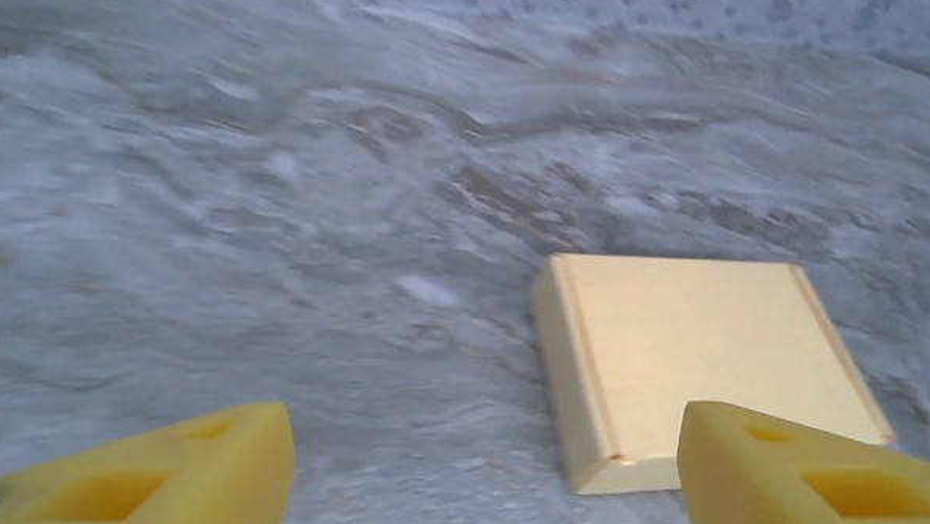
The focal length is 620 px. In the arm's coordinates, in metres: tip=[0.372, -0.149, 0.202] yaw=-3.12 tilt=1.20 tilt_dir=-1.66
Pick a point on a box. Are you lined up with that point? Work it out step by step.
Box: at (645, 338)
Going straight down, the gripper lands: below the picture
Gap right in the picture ≈ 0.116 m
Gap up in the picture ≈ 0.111 m
Picture right, in the arm's axes = (cos(yaw), sin(yaw)) = (cos(-3.12), sin(-3.12)) = (-1.000, -0.022)
Picture up, in the arm's axes = (-sin(yaw), cos(yaw)) = (0.022, -1.000)
Move = gap right · picture right + gap up · picture up = 0.116 · (-1.000, -0.022) + 0.111 · (0.022, -1.000) = (-0.114, -0.114) m
New position = tip + move = (0.372, -0.149) + (-0.114, -0.114) = (0.258, -0.263) m
Length of the move = √((-0.114)² + (-0.114)²) = 0.161 m
Lined up (within 0.02 m)? 0.161 ≥ 0.02, so no
